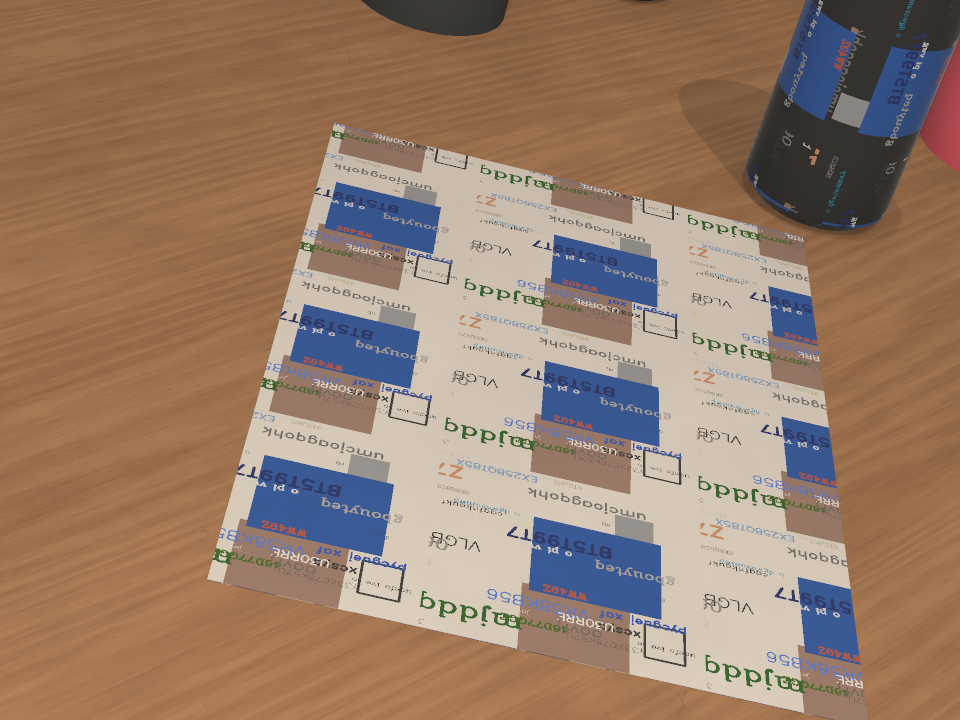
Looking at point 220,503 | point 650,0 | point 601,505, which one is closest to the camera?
point 220,503

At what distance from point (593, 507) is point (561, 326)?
0.107m

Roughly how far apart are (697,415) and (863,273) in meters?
0.155

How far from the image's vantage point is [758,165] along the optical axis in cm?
86.0

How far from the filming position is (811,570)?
661 mm

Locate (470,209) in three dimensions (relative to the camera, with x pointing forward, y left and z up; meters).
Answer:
(0.801, 0.004, 0.062)

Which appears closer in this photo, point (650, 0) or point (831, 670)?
point (831, 670)

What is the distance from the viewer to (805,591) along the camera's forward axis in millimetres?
651

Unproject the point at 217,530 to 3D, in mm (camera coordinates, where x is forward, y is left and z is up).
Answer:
(608, 82, -53)

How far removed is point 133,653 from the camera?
0.557 m

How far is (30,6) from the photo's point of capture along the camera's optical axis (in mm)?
853

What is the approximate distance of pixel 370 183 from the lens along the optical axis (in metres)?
0.799

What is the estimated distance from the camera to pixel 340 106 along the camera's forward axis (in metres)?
0.846

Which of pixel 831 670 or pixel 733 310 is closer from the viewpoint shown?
pixel 831 670

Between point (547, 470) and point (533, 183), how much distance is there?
196mm

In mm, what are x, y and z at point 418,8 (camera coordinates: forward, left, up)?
(919, 29, 166)

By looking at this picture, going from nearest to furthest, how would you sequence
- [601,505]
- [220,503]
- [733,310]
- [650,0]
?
[220,503]
[601,505]
[733,310]
[650,0]

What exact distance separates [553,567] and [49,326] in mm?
194

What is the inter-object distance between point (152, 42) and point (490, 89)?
0.155 m

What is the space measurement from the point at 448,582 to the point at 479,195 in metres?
0.243

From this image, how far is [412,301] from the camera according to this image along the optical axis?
736 mm

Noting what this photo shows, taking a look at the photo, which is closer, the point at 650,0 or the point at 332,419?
the point at 332,419

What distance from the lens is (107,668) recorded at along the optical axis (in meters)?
0.550
